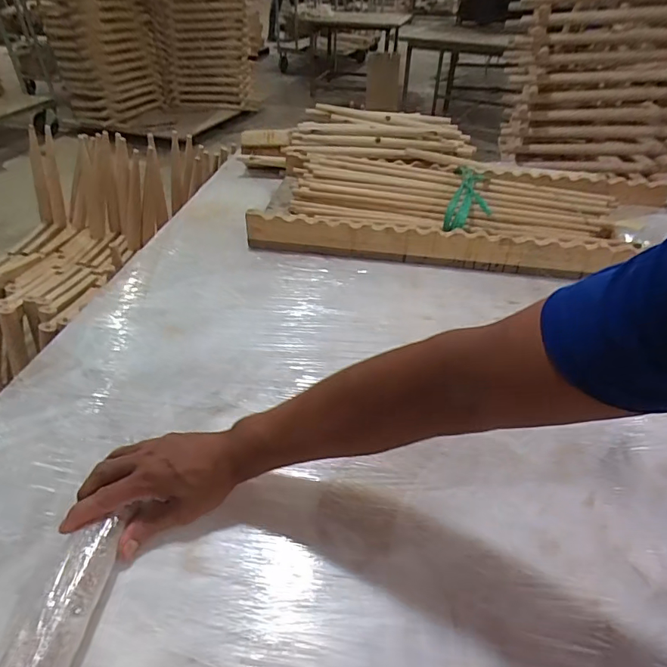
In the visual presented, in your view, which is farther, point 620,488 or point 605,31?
point 605,31

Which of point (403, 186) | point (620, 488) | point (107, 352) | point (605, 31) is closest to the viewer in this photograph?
point (620, 488)

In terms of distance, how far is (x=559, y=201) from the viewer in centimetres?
94.0

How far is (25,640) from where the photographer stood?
1.207 ft

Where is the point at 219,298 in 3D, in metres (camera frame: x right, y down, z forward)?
(-0.189, -0.059, 0.784)

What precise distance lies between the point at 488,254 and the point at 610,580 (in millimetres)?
564

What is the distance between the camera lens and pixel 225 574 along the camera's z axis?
44.1 cm

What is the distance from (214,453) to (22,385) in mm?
343

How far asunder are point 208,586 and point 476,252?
0.688 metres

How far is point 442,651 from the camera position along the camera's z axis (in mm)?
395

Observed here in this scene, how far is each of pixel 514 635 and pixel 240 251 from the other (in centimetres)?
74.3

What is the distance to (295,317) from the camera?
75.3 centimetres

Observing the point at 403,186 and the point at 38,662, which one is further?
the point at 403,186

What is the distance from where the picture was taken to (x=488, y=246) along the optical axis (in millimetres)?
851

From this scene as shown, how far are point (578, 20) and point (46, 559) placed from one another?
2080 millimetres

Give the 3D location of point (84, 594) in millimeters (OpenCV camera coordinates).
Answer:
(-211, 221, 399)

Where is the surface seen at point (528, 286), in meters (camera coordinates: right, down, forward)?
(0.344, -0.082, 0.831)

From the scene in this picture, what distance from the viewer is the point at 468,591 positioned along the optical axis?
0.432m

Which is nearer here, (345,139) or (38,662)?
(38,662)

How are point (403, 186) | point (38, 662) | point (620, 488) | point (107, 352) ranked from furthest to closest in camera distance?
point (403, 186) → point (107, 352) → point (620, 488) → point (38, 662)

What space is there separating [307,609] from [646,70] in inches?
83.29

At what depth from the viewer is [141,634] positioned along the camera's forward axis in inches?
15.87

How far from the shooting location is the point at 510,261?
2.842 ft
